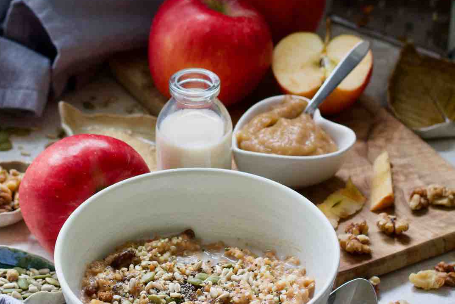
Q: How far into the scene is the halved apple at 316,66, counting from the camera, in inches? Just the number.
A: 36.5
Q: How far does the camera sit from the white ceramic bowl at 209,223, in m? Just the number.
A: 0.775
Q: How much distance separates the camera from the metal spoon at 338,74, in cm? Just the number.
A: 88.1
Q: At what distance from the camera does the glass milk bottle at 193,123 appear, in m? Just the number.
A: 0.821
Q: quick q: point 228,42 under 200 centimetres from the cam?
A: Yes.
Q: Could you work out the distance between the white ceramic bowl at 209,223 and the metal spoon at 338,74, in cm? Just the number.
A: 16.1
